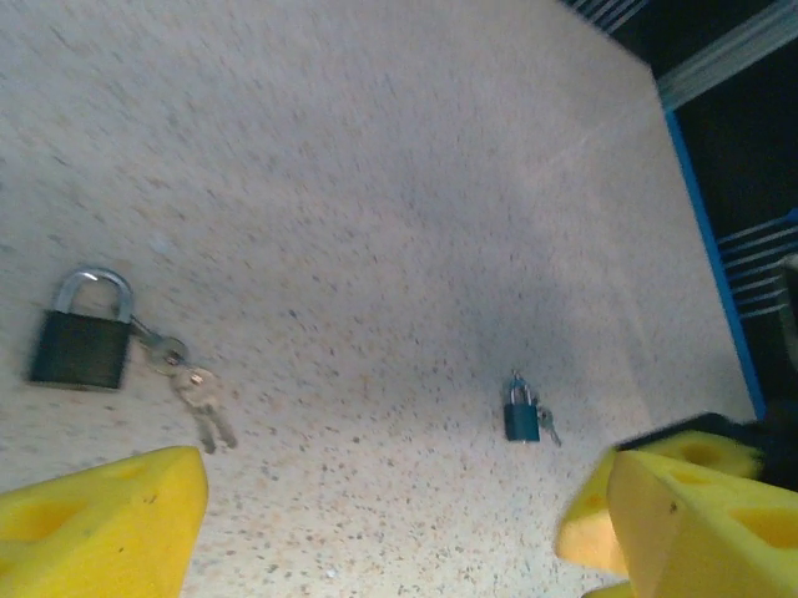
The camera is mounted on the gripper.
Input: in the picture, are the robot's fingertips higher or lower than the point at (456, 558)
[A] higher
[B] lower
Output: [A] higher
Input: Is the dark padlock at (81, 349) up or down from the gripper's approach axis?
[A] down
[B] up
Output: [A] down
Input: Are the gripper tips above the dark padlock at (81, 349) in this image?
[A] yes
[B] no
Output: [B] no
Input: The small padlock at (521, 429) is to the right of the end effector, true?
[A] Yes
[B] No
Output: [A] Yes
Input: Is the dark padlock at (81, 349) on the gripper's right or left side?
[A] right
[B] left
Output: [B] left
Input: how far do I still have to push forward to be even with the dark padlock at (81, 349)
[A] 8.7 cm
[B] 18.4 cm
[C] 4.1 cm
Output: [A] 8.7 cm
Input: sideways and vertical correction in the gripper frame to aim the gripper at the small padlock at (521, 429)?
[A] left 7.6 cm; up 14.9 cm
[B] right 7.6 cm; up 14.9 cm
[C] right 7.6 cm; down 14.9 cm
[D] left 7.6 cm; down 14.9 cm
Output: [C] right 7.6 cm; down 14.9 cm
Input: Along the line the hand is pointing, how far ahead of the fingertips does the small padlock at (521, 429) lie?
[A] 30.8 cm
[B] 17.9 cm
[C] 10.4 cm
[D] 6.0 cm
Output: [B] 17.9 cm
